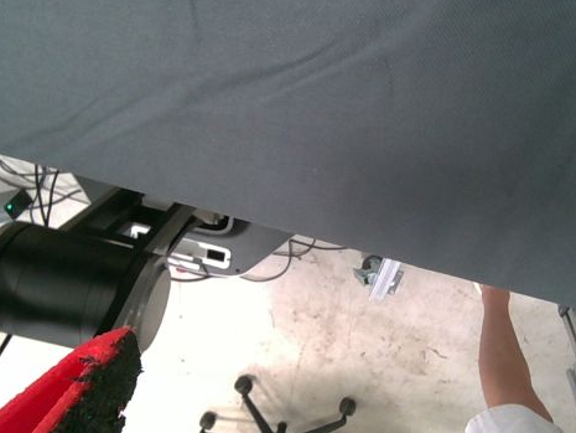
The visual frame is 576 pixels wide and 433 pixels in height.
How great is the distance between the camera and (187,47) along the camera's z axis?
19.2 centimetres

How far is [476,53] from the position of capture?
6.82 inches

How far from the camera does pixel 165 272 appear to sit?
56.2 centimetres

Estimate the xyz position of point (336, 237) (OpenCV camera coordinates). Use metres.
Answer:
(0.024, 0.010, 0.235)

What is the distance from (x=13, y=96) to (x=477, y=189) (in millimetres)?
207

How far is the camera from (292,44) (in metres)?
0.184

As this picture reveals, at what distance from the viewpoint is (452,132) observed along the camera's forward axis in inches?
7.56

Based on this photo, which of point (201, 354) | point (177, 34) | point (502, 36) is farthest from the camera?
point (201, 354)

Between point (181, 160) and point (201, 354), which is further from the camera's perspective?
point (201, 354)

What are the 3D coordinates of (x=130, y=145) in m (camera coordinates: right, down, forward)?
(-0.070, -0.032, 0.224)

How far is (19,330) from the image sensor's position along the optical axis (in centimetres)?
50.7

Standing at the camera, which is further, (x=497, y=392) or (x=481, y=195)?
(x=497, y=392)

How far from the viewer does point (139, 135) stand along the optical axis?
0.722 feet

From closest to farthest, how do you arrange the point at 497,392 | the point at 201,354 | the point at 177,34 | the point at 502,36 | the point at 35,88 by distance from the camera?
the point at 502,36, the point at 177,34, the point at 35,88, the point at 497,392, the point at 201,354

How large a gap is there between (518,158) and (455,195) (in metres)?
0.031

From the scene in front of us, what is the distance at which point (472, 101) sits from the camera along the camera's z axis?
0.183m

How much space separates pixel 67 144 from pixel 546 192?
0.217m

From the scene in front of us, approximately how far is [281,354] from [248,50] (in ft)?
5.137

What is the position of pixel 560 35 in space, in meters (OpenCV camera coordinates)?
(0.097, -0.065, 0.164)

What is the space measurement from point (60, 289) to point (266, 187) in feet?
1.163

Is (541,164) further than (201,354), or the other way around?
(201,354)

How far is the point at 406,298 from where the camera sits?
140.1cm

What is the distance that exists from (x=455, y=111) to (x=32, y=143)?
19.0 centimetres
